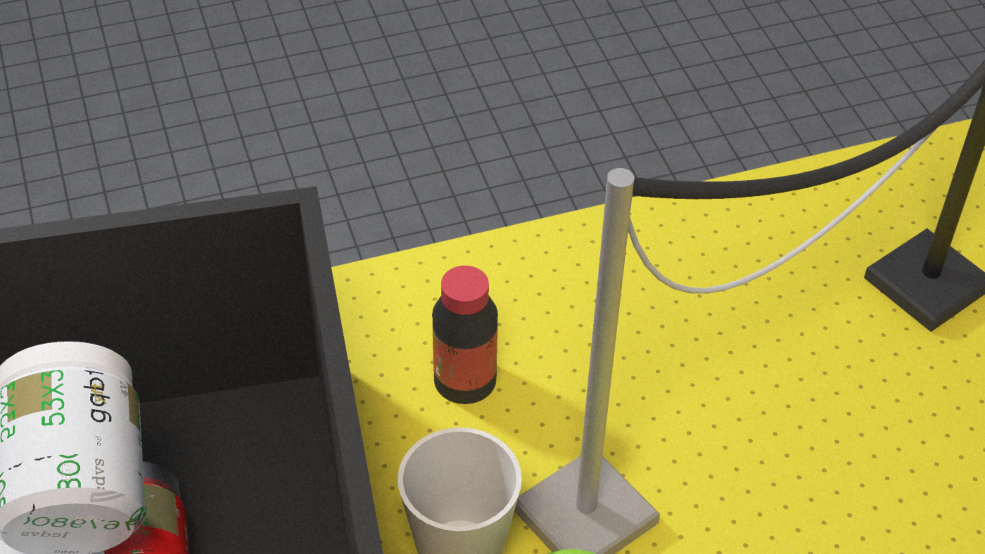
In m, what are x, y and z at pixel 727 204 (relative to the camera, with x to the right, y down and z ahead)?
(0.175, -0.054, 1.160)

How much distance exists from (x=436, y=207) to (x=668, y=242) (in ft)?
3.815

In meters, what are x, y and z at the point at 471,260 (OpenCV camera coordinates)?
(-0.015, -0.012, 1.120)

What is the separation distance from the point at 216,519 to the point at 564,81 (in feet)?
5.210

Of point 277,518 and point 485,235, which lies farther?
point 485,235

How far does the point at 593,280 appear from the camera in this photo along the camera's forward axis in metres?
1.109

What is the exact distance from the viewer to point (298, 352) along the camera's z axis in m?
1.023

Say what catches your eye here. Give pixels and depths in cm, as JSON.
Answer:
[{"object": "bottle", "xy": [465, 337], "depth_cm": 98.4}]

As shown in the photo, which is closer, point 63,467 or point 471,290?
point 63,467

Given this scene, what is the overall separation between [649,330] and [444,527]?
0.267 m

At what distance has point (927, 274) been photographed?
109.3 cm

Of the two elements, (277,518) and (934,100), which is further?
(934,100)

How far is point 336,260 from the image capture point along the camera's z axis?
7.235 ft

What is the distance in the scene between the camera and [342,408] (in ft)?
2.695

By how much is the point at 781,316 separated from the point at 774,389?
2.57 inches

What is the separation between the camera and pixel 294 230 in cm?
93.7

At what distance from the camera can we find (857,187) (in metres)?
1.174

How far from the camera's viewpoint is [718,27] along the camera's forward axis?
2.555 metres
